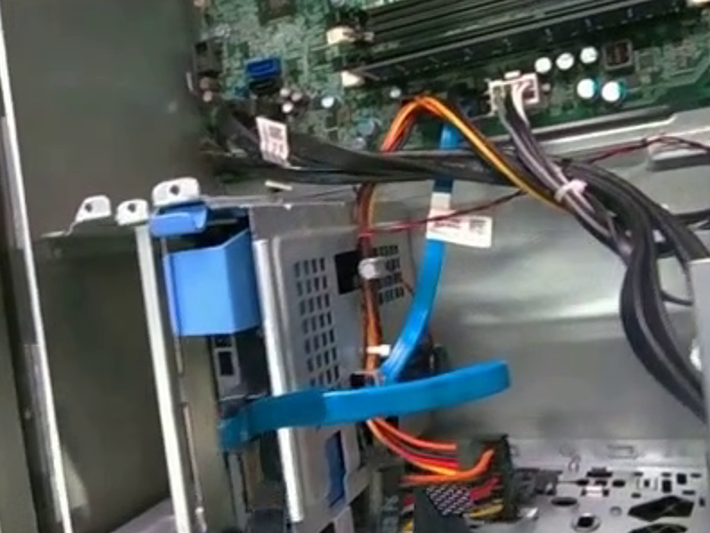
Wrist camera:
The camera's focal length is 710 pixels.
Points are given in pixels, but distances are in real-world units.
The direct distance between point (432, 2) and point (393, 431) works out to 18.4cm.
The distance between the lens and point (551, 113) is 30.5cm.
The depth gap between point (642, 515) and the farther point (370, 9) is 5.3cm.
Between point (621, 462) and point (393, 431), the greater distance from the camera belongs to point (621, 462).
In camera coordinates, point (432, 2) has a depth of 31.2cm.
The Euclidean distance from point (277, 90) to point (621, 462) measures 23.3cm.
